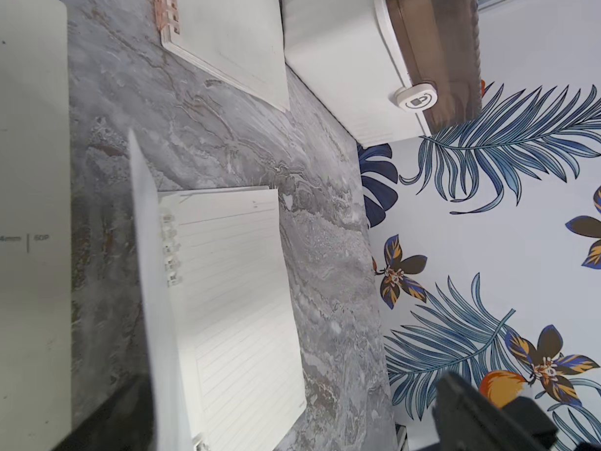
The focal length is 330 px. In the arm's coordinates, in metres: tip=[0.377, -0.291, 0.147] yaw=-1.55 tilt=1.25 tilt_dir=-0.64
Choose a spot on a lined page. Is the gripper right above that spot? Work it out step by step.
Lined page: at (238, 336)
Going straight down, the gripper lands at: (52, 375)
Offset right in the image ~ 0.133 m
Offset up in the image ~ 0.019 m
Image right, in the arm's axes = (cos(yaw), sin(yaw)) = (cos(-1.55), sin(-1.55)) = (0.021, -1.000)
Image up, in the arm's axes = (-sin(yaw), cos(yaw)) = (1.000, 0.021)
Move = offset right * image right + offset up * image up = 0.133 * (0.021, -1.000) + 0.019 * (1.000, 0.021) = (0.022, -0.133) m
New position = tip + move = (0.377, -0.291) + (0.022, -0.133) = (0.399, -0.424) m
Distance to move = sqrt(0.022**2 + (-0.133)**2) = 0.135 m
Lined up (within 0.02 m)? 0.135 >= 0.02, so no
